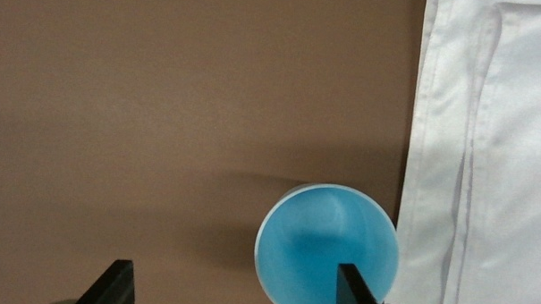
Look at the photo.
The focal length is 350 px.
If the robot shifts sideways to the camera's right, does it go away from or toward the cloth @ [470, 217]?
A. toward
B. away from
A
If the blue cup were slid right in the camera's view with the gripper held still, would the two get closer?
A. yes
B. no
B
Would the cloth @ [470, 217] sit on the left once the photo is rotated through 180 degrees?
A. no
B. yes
B
